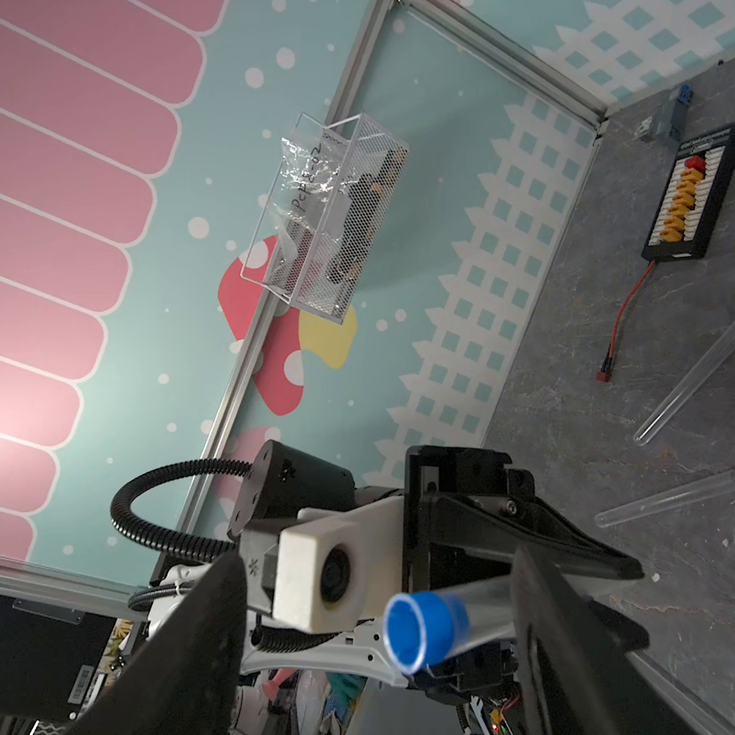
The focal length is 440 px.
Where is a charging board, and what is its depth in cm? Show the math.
Pixel: (679, 235)
Edge pixels: (671, 259), (715, 129)
Size in pixels = √((715 − 671)² + (259 − 129)²) = 137 px
Physical size ≈ 15.0 cm
Distance = focal length × physical size ÷ size in pixels = 440 × 15.0 ÷ 137 = 48.2 cm
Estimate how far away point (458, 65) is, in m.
0.737
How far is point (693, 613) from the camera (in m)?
0.374
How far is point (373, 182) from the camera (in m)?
0.600
